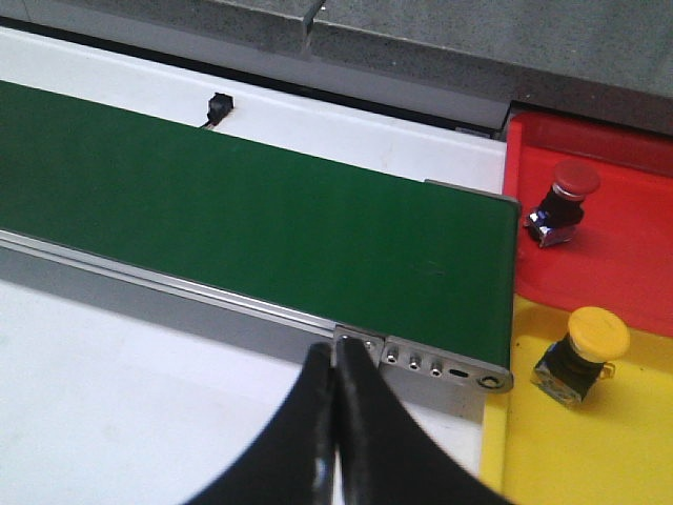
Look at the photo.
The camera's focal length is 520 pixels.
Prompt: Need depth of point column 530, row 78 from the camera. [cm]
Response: 50.8 centimetres

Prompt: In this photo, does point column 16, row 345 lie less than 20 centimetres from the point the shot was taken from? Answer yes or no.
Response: no

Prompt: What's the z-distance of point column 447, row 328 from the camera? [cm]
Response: 33.4 centimetres

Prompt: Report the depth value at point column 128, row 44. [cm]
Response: 62.7 centimetres

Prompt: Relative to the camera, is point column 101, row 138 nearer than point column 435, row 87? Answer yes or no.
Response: yes

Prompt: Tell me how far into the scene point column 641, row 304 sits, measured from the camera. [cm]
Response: 44.2 centimetres

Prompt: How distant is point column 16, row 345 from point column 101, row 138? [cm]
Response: 17.1 centimetres

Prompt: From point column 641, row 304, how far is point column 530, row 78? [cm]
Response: 23.2 centimetres

